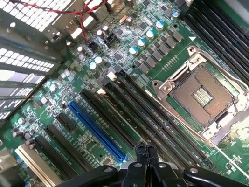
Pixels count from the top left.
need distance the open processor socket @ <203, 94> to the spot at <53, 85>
178 millimeters
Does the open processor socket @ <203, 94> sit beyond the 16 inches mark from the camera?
no
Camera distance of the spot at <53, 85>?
227 millimeters
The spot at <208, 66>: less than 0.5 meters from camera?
yes
